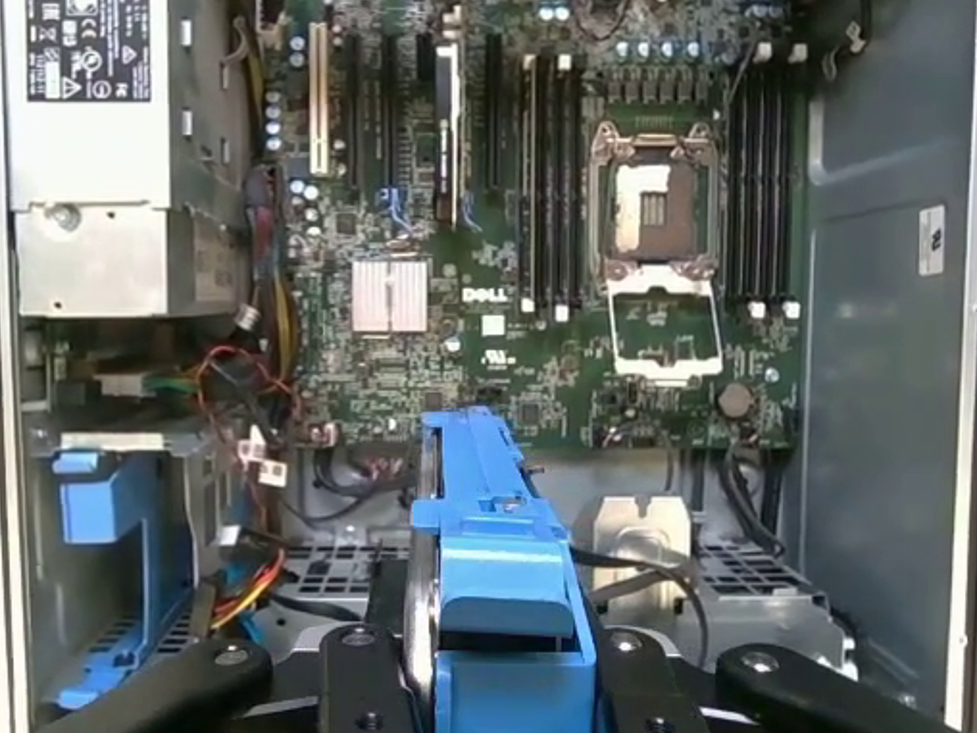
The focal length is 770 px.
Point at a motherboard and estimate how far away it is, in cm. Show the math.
Pixel: (539, 156)
Opposite edges: (285, 185), (802, 185)
Size in pixels = 802 - 285 = 517 px
Real size ≈ 31.0 cm
Depth = focal length * real size / size in pixels = 770 * 31.0 / 517 = 46.2 cm
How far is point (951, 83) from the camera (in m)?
0.335
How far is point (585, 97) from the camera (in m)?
0.449
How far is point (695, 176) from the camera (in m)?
0.453
